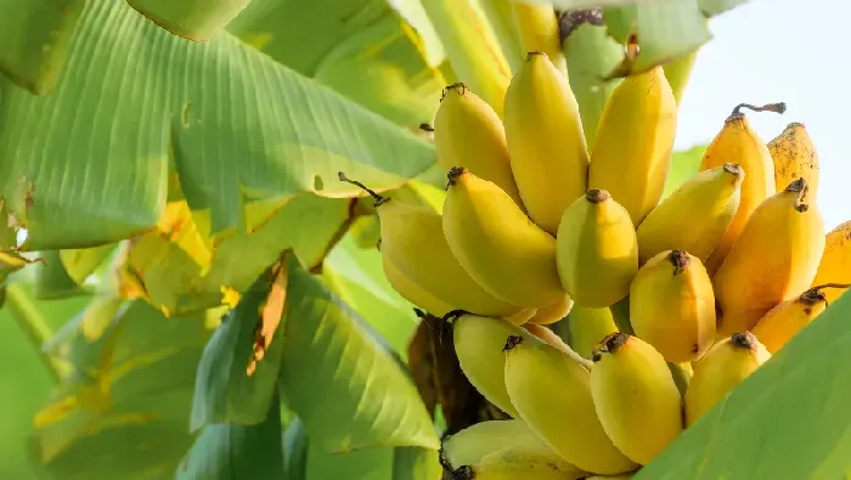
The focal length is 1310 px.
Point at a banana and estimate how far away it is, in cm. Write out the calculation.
Pixel: (429, 258)
Opposite edges: (339, 173), (509, 316)
Span in the image = √((509 - 339)² + (316 - 173)²) = 222 px
Real span ≈ 10.5 cm
Distance = focal length × real span / span in the image = 1310 × 10.5 / 222 = 62.0 cm
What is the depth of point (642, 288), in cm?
56.6
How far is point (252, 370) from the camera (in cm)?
88.0
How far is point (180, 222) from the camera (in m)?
0.916
